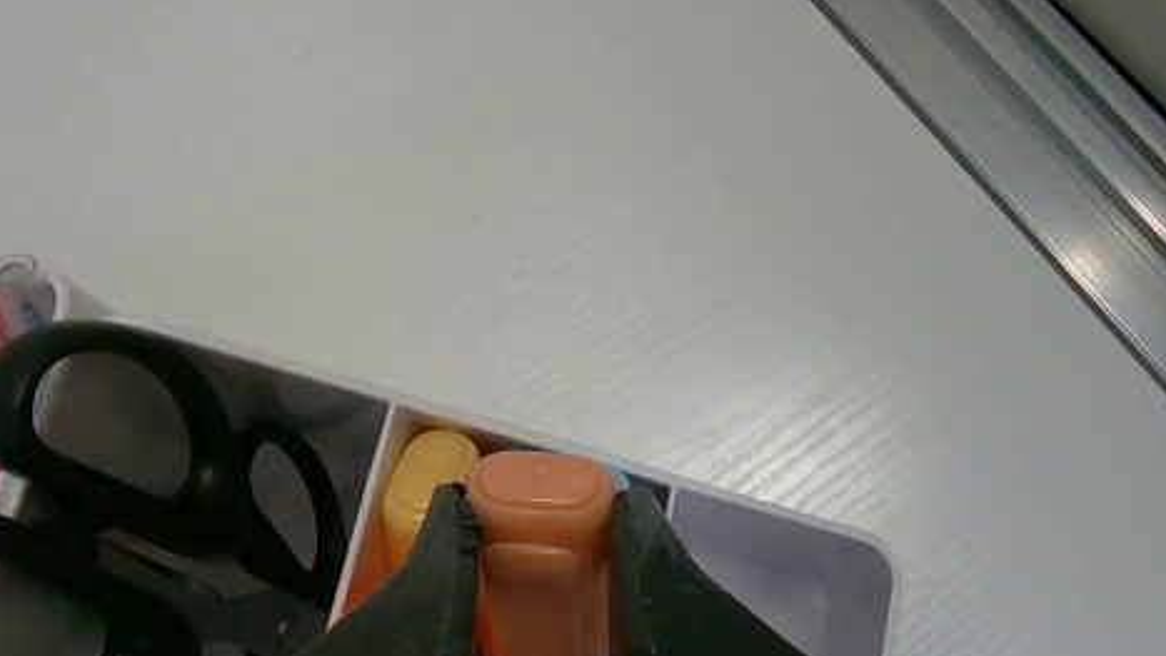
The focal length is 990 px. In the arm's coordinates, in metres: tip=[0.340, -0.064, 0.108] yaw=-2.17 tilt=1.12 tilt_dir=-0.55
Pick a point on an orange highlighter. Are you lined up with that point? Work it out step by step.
Orange highlighter: pixel (543, 505)
Where the gripper would land if lowered vertically: (609, 568)
Offset right in the image: about 0.003 m
Offset up in the image: about -0.003 m
Image right, in the arm's axes = (cos(yaw), sin(yaw)) = (cos(-2.17), sin(-2.17)) = (-0.564, -0.826)
Image up, in the arm's axes = (-sin(yaw), cos(yaw)) = (0.826, -0.564)
Move = offset right * image right + offset up * image up = 0.003 * (-0.564, -0.826) + (-0.003) * (0.826, -0.564) = (-0.004, -0.001) m
Target = tip + move = (0.340, -0.064) + (-0.004, -0.001) = (0.336, -0.065) m
Length of the move = sqrt((-0.004)^2 + (-0.001)^2) = 0.004 m
Lined up (within 0.02 m)? 0.004 < 0.02, so yes
